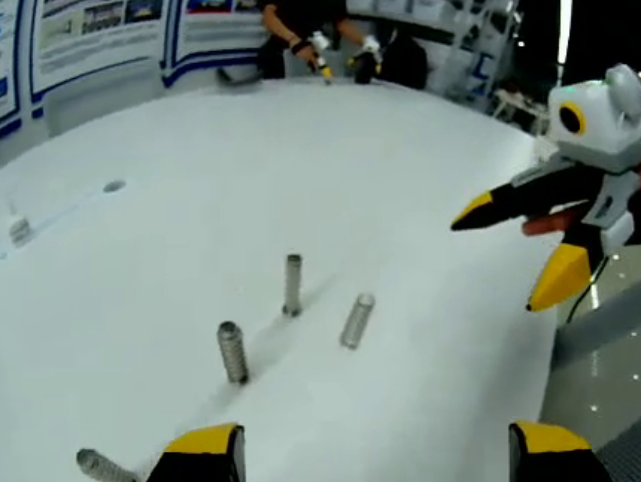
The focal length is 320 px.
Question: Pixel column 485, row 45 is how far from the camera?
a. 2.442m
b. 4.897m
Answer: a. 2.442m

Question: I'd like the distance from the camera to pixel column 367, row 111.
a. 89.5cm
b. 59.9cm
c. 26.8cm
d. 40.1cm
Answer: a. 89.5cm

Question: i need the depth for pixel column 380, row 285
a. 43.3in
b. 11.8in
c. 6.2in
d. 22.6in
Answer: b. 11.8in

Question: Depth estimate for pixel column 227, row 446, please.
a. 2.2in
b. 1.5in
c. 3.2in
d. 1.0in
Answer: c. 3.2in

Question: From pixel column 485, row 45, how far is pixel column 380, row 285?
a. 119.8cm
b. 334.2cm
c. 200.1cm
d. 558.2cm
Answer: b. 334.2cm

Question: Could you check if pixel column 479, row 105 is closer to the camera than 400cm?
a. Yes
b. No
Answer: a. Yes

